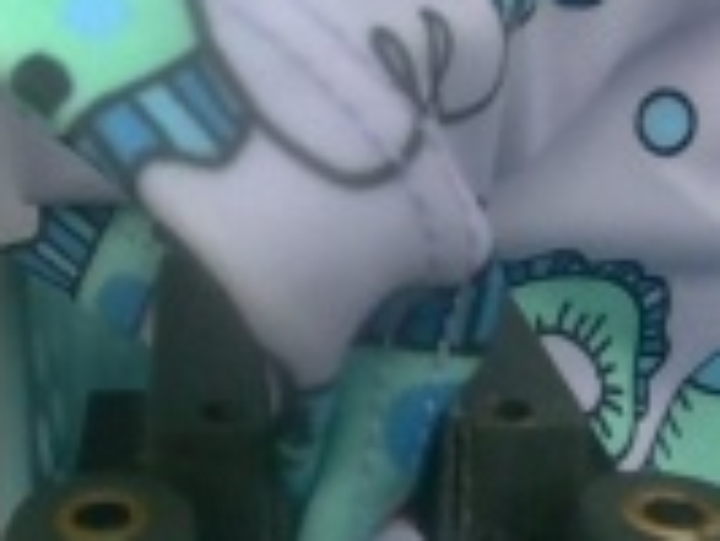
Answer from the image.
depth to the surface at (549,413) ... 8 cm
depth to the surface at (646,511) ... 8 cm
depth to the surface at (500,430) ... 8 cm
depth to the surface at (197,300) ... 9 cm
depth to the surface at (408,516) ... 9 cm
